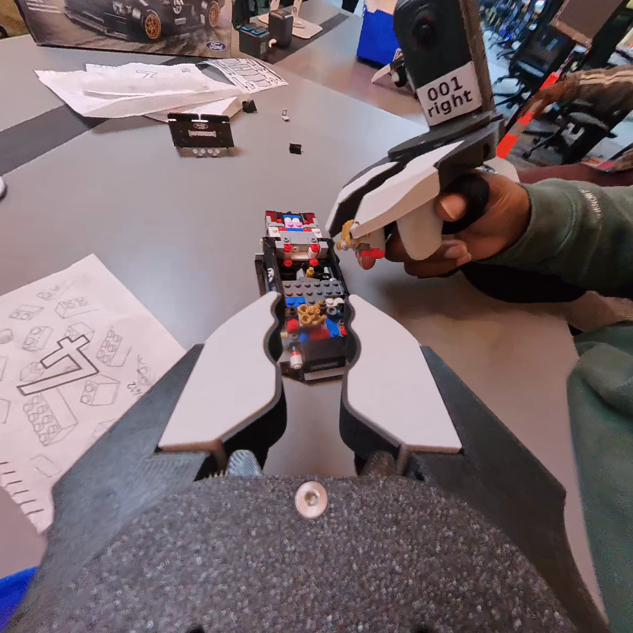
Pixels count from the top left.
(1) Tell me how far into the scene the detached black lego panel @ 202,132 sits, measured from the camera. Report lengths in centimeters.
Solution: 29.3 centimetres
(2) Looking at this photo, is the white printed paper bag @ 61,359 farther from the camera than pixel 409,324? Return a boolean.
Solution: False
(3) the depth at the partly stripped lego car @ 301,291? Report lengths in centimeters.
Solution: 20.3 centimetres
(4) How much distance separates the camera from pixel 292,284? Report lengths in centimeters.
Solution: 20.6 centimetres
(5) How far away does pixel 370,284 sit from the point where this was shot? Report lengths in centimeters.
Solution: 26.0 centimetres
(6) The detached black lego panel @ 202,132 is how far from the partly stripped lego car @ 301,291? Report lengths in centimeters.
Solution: 23.5 centimetres
